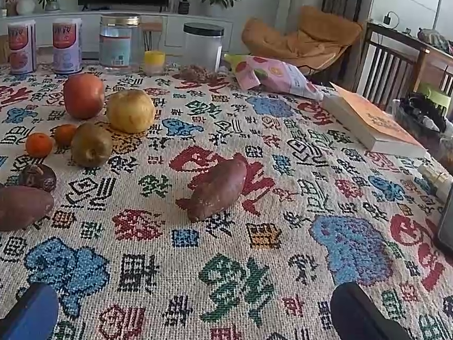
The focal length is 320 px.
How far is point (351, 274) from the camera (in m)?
0.269
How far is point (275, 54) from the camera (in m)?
1.911
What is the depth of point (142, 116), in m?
0.414
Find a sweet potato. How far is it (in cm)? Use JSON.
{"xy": [220, 188], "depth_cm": 30.4}
